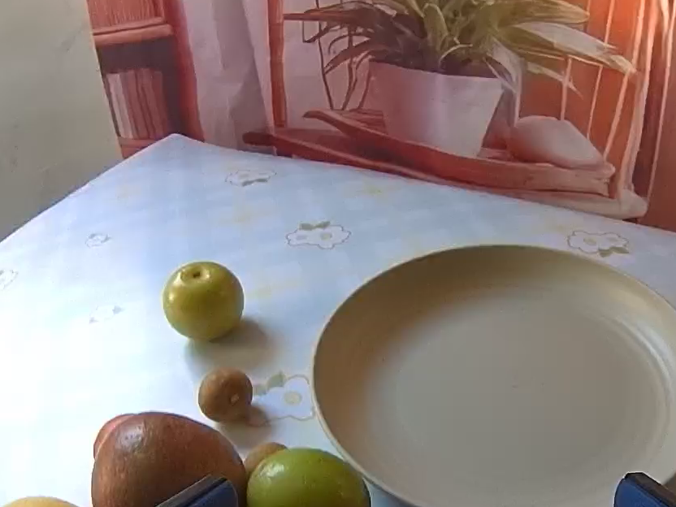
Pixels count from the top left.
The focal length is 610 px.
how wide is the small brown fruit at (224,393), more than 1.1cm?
Yes
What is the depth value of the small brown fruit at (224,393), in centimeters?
Approximately 28.3cm
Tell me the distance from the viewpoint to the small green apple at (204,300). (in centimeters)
Approximately 32.3cm
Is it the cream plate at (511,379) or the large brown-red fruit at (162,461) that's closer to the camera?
The large brown-red fruit
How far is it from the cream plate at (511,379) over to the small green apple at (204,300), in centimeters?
Approximately 17.2cm
